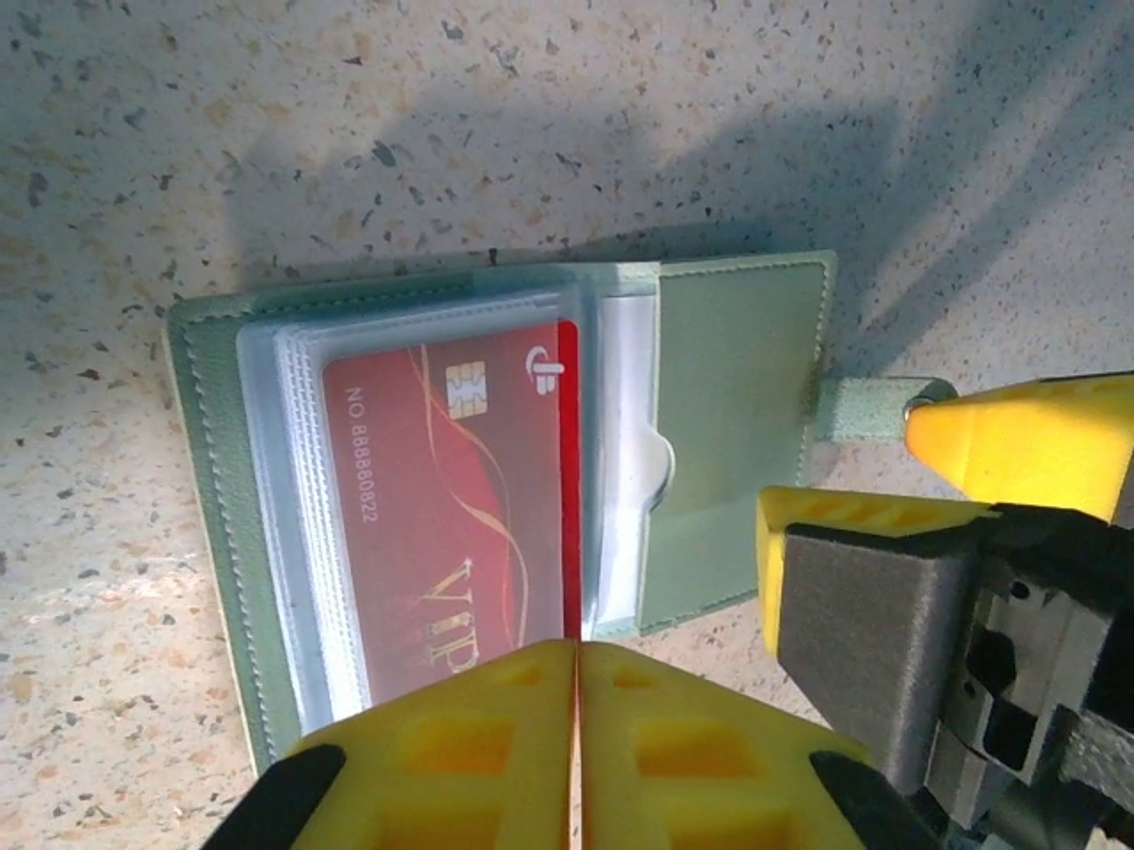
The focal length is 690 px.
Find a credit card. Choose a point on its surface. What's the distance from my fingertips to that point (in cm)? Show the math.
Where the fingertips would meet: at (576, 677), depth ≈ 9.3 cm
Credit card: at (450, 514), depth ≈ 14.2 cm
Forward = object depth - fingertip depth = 14.2 - 9.3 = 4.9 cm
Right of the fingertips ≈ -2.5 cm
Down from the fingertips ≈ -1.6 cm
Straight-line distance = sqrt(forward^2 + right^2 + down^2) = sqrt(4.9^2 + (-2.5)^2 + (-1.6)^2) = 5.7 cm
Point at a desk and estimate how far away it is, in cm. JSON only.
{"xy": [532, 124], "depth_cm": 14.2}
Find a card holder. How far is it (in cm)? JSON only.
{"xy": [736, 409], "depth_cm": 18.5}
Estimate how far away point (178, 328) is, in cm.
11.5
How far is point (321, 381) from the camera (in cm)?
12.2
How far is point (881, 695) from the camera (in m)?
0.13
